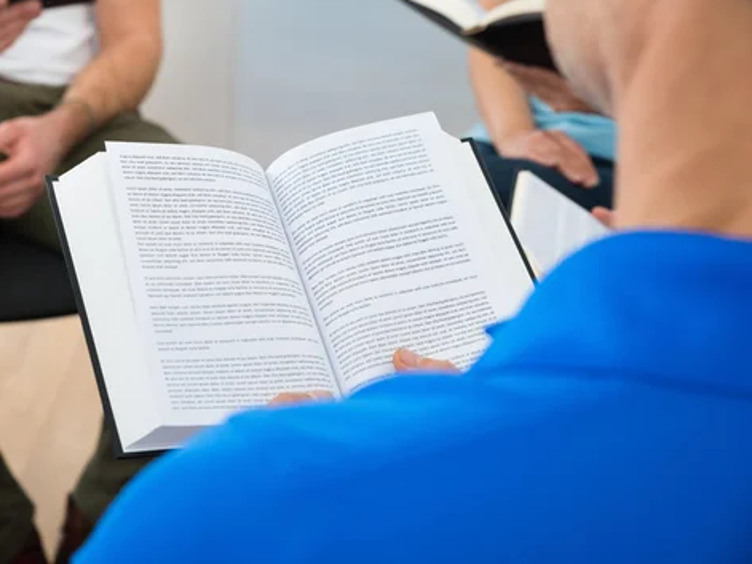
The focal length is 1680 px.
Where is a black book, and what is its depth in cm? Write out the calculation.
Position in the image: (278, 272)
Edges: (82, 305), (513, 234)
Size in pixels = sqrt((513 - 82)^2 + (305 - 234)^2) = 437 px
Real size: about 31.0 cm
Depth = focal length * real size / size in pixels = 1680 * 31.0 / 437 = 119.2 cm
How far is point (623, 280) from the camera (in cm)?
78.4
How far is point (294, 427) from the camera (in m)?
0.770
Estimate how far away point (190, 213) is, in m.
1.203
